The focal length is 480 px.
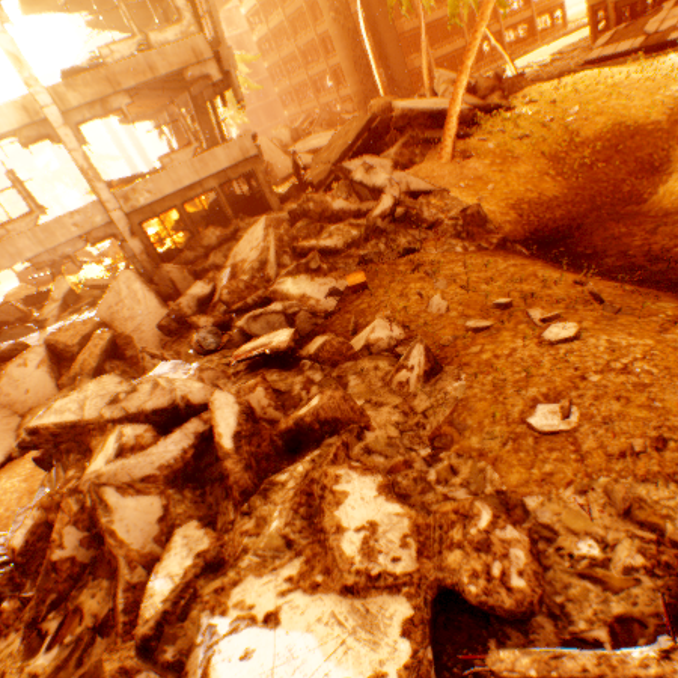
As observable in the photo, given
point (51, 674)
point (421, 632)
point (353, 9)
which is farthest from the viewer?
point (353, 9)

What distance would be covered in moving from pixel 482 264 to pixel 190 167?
35.0 feet

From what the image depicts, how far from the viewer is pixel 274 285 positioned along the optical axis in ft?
34.0

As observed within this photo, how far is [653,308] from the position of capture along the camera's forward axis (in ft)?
23.4

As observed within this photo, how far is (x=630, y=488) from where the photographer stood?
438cm

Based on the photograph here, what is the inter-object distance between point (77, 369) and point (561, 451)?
11700 mm

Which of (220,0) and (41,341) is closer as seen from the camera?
(41,341)

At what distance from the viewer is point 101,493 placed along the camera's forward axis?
540 centimetres

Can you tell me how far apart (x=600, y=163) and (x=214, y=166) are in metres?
13.4

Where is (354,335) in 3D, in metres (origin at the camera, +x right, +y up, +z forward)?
(0.32, 0.06, 8.78)

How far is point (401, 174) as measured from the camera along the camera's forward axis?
50.0ft

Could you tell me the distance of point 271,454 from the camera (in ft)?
20.0

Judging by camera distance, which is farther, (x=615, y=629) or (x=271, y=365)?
(x=271, y=365)

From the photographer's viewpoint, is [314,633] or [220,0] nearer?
[314,633]

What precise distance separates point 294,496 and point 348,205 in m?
9.14

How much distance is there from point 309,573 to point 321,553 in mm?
238

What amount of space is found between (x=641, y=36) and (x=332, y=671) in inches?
1290

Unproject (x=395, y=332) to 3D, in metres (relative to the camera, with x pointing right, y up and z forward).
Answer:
(0.98, 0.10, 8.12)

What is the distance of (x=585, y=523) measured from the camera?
4324mm

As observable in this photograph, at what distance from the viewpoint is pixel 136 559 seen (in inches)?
202

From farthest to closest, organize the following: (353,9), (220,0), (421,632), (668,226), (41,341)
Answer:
(220,0) → (353,9) → (41,341) → (668,226) → (421,632)

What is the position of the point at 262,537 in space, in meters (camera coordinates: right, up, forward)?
(-0.75, -2.02, 4.92)

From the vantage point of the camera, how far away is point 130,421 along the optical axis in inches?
283
